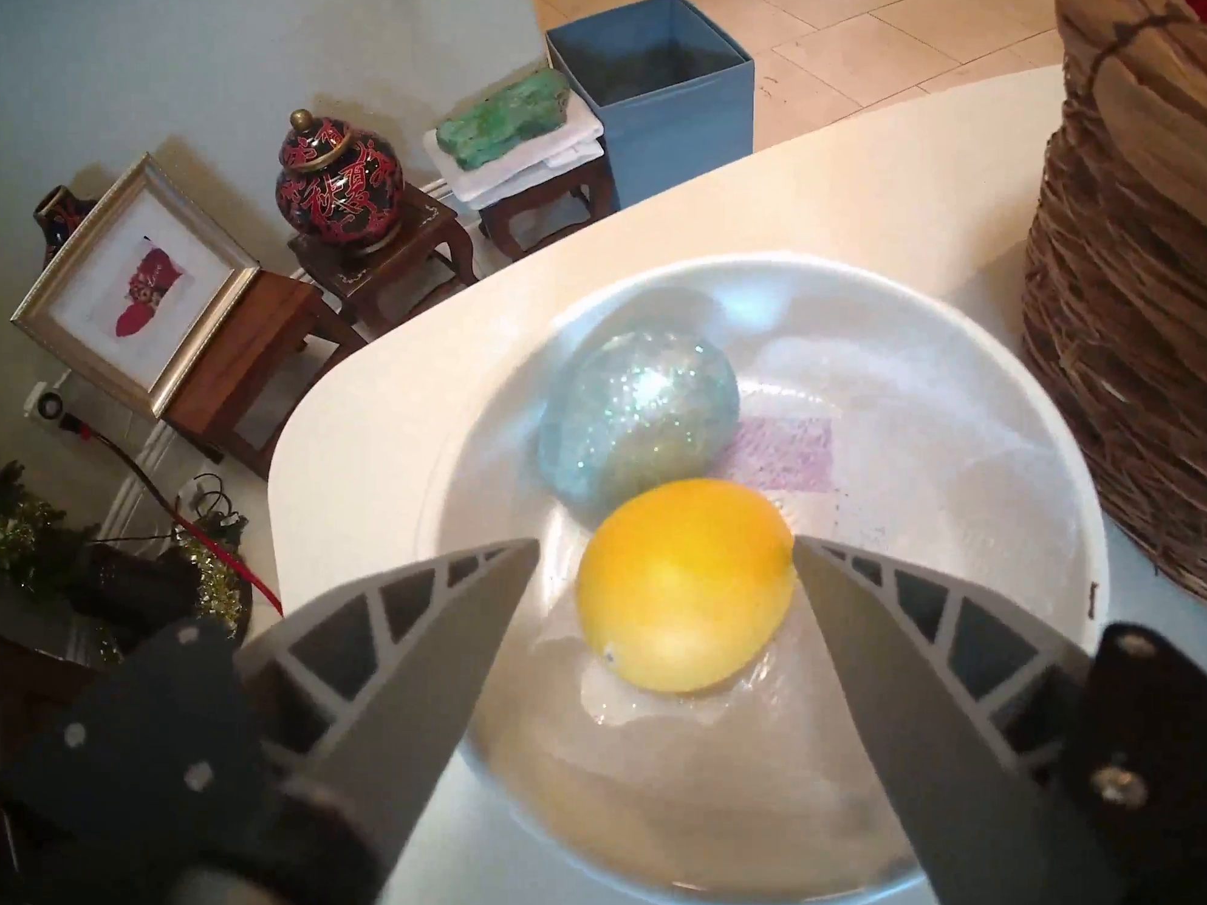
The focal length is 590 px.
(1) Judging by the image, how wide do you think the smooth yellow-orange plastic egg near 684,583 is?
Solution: My estimate is 45 millimetres.
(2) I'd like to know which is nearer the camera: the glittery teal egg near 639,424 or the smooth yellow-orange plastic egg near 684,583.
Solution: The closer one is the smooth yellow-orange plastic egg.
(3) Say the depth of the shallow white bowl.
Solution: The camera is 125 millimetres from the shallow white bowl.
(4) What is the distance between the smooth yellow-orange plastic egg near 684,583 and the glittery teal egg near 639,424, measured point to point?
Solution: The distance is about 38 millimetres.
